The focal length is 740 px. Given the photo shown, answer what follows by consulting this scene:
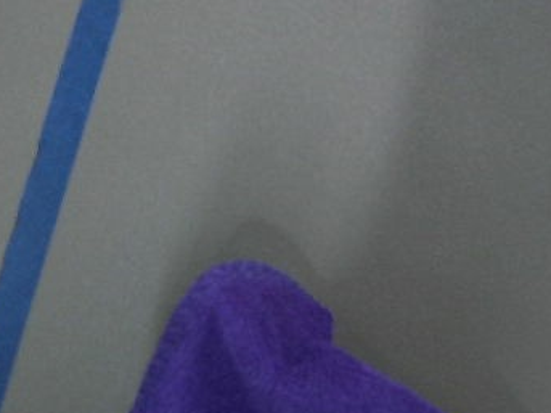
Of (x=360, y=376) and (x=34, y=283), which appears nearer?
(x=360, y=376)

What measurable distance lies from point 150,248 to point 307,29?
2.54 inches

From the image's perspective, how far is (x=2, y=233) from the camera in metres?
0.189

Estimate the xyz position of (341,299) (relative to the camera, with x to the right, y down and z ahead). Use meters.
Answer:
(0.016, 0.022, 0.178)

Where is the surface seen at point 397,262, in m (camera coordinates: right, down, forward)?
(0.029, 0.013, 0.176)

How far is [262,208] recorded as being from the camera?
0.180 metres

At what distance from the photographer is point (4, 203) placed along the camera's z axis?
7.43 inches

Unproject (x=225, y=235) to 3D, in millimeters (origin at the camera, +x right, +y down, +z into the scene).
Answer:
(-12, 7, 182)

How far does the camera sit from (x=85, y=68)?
0.607 feet

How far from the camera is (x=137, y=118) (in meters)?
0.184

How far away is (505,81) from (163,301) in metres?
0.097

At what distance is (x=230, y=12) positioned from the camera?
0.179 m

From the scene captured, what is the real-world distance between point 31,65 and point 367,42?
8.2 centimetres

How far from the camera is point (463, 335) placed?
175 millimetres

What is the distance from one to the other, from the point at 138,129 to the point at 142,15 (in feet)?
0.091

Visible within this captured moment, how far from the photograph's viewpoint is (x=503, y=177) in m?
0.172

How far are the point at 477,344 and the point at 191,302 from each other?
0.222 feet

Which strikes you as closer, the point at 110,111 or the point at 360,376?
the point at 360,376

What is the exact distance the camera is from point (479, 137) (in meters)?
0.172

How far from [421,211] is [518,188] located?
0.024m
